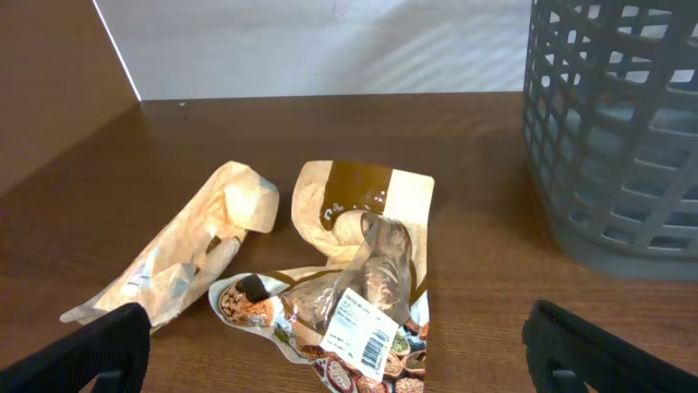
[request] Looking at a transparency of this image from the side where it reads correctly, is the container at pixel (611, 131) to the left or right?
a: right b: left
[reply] a
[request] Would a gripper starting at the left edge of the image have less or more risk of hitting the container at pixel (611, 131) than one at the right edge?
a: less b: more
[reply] a
